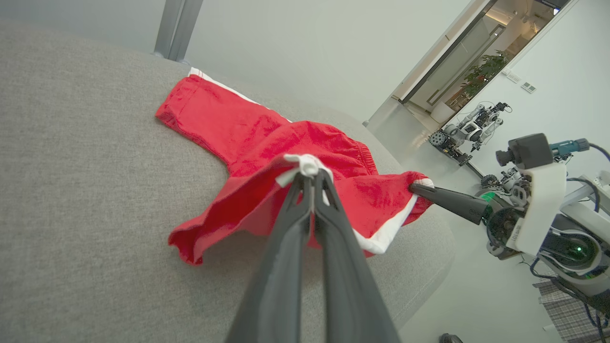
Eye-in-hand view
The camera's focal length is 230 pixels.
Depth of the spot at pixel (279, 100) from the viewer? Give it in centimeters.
About 50.7 cm.
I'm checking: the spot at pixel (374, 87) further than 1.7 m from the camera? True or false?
False.
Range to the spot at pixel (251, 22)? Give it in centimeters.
About 66.1 cm.
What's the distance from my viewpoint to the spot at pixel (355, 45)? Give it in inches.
About 34.8 in.
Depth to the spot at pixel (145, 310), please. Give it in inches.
About 5.9 in.
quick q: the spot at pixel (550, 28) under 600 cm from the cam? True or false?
True.
